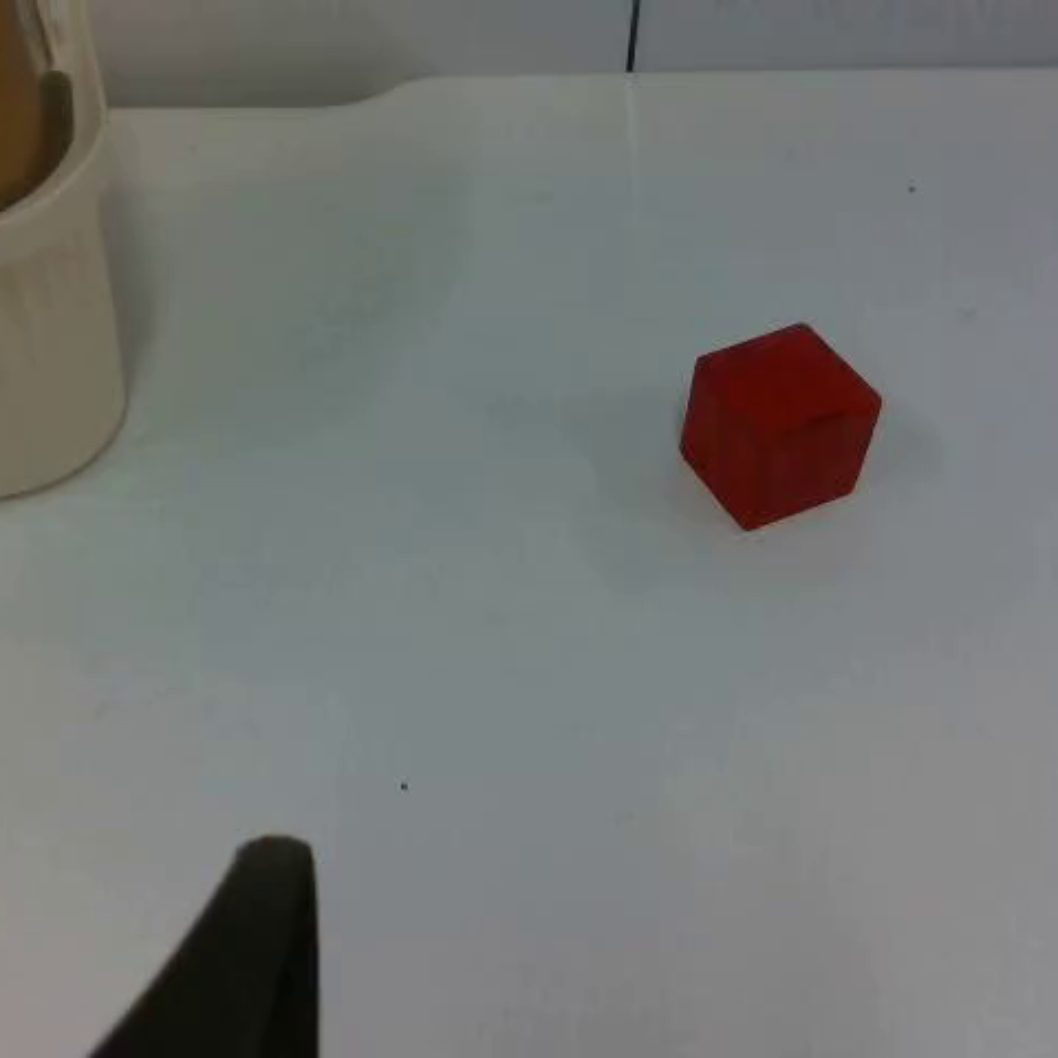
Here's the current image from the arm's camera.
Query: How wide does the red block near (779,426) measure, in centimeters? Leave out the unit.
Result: 7.7
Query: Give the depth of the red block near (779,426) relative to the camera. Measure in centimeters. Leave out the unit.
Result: 49.1
